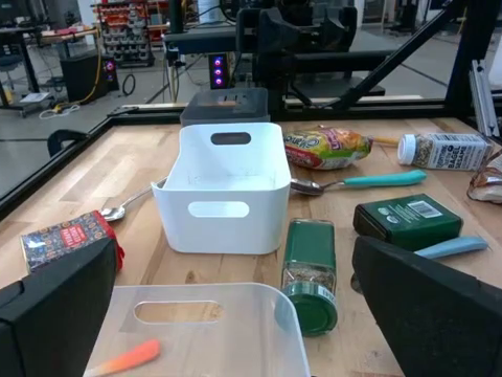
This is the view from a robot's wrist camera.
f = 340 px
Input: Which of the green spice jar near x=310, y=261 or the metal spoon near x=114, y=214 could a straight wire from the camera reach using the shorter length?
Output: the green spice jar
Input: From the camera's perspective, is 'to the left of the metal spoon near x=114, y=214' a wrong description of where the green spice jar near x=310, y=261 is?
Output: yes
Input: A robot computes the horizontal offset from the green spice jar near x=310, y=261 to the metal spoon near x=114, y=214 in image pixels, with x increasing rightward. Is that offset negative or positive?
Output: negative
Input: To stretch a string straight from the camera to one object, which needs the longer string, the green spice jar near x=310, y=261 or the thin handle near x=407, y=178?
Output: the thin handle
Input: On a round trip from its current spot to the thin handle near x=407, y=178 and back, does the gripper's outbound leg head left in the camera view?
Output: no
